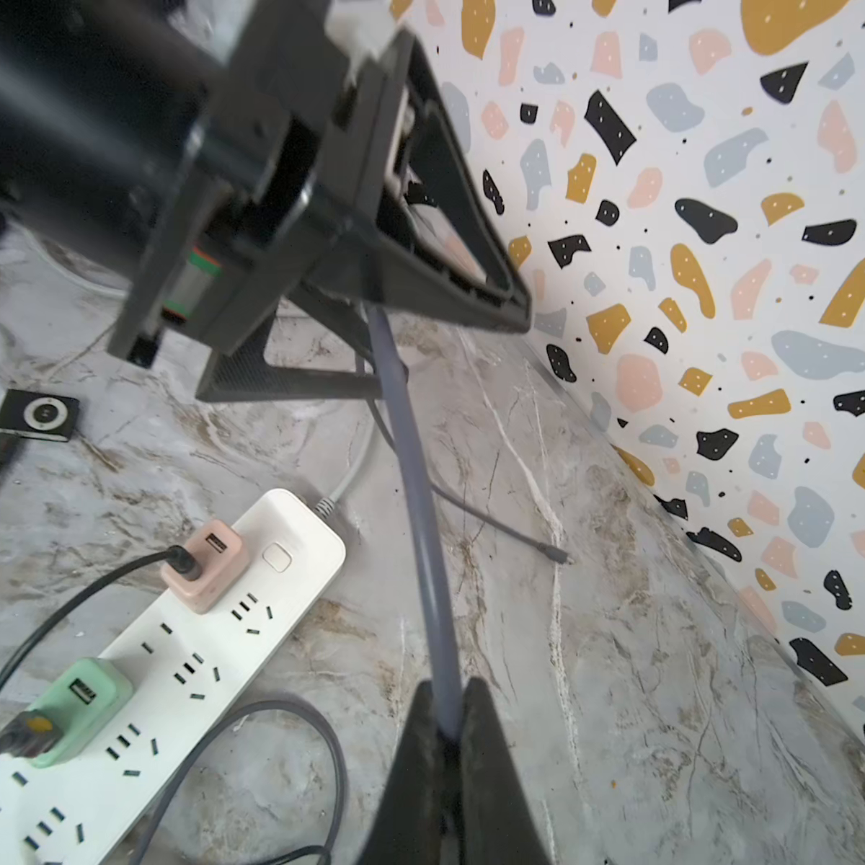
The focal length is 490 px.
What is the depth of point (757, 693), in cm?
46.7
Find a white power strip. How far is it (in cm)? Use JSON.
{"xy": [60, 812], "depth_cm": 24.3}
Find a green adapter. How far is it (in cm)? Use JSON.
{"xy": [94, 689], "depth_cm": 23.2}
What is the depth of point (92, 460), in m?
0.336
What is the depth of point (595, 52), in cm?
38.9
